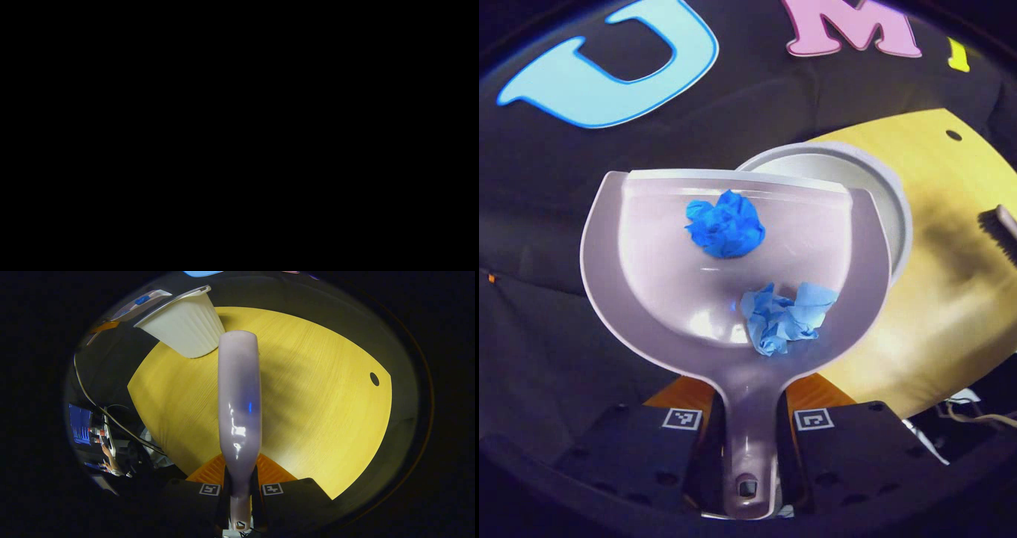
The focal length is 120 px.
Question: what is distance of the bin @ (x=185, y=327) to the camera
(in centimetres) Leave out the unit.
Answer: 18.9

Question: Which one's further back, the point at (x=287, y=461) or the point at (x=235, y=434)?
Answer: point at (x=287, y=461)

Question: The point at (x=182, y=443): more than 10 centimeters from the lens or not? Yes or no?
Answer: yes

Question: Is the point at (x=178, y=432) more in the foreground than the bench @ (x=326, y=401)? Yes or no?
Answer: no

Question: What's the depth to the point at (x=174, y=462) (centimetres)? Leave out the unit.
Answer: 30.1

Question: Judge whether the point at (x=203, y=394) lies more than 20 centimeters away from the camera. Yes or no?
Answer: yes

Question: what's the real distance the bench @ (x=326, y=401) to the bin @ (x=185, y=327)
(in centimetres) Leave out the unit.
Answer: 38.1

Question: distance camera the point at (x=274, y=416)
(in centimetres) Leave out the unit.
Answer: 25.4

